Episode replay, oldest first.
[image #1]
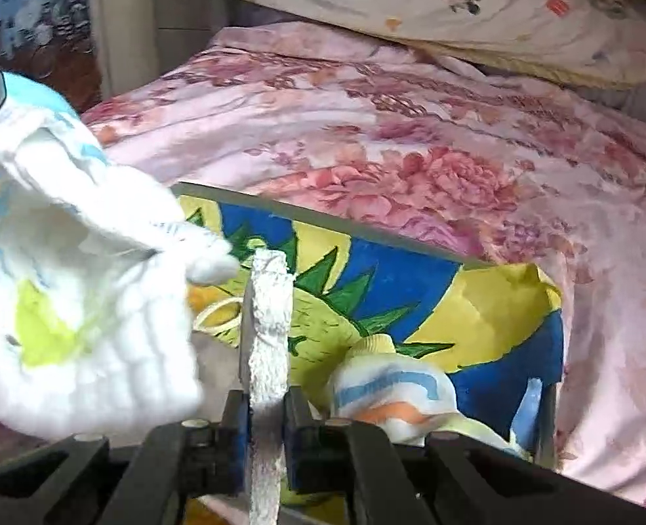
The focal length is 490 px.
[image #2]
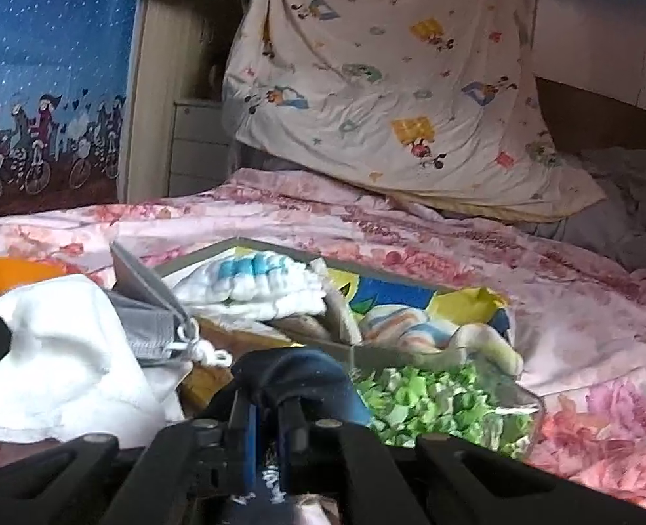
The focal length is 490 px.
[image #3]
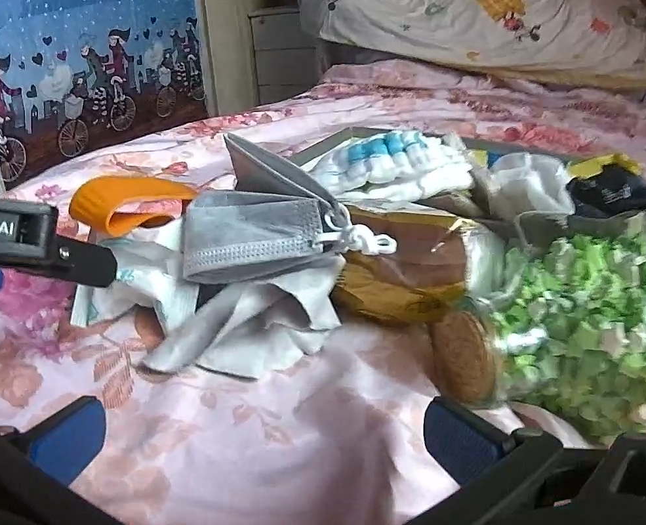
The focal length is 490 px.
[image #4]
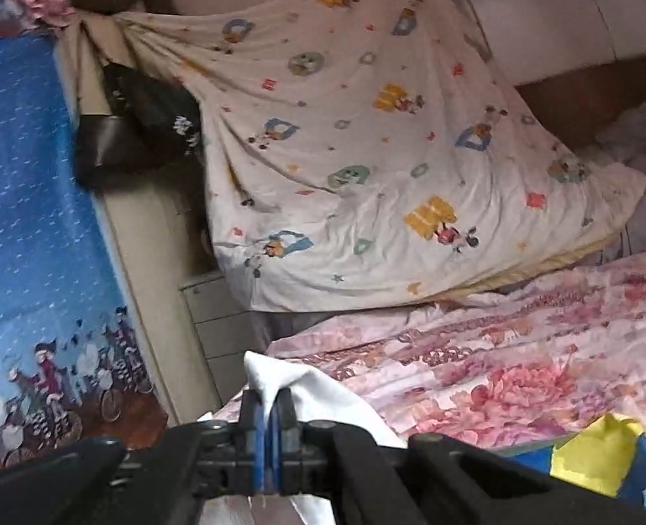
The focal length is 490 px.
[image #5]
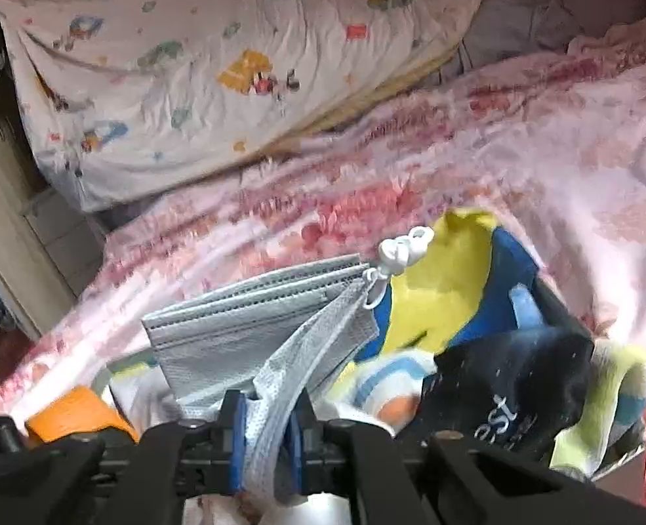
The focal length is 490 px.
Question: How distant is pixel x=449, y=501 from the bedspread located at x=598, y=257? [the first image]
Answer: About 41.7 cm.

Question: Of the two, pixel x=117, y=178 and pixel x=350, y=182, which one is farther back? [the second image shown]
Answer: Pixel x=117, y=178 is deeper.

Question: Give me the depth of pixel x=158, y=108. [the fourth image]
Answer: It's roughly 157.1 cm from the lens.

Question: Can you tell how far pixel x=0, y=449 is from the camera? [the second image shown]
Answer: I'd say 24.1 cm.

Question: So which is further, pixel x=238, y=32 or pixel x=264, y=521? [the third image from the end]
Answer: Pixel x=238, y=32 is farther.

